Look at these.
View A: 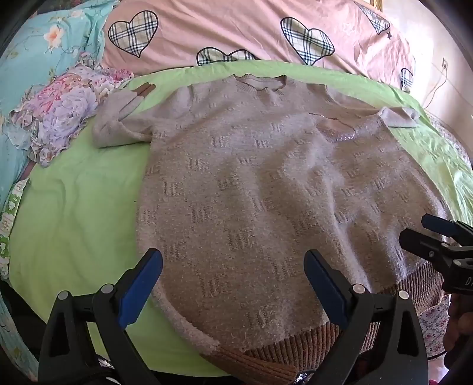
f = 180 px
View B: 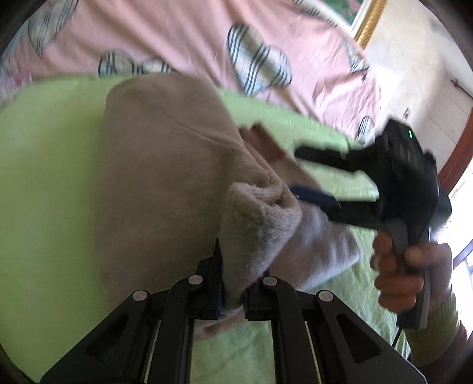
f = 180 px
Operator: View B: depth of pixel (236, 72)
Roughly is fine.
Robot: Approx. 14 inches
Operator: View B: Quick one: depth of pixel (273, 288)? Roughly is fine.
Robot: Approx. 3 inches
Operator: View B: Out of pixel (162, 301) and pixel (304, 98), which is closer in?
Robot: Pixel (162, 301)
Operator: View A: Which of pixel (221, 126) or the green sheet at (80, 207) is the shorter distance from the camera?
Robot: The green sheet at (80, 207)
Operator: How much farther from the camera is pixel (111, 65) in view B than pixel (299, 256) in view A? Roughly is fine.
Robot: 4 inches
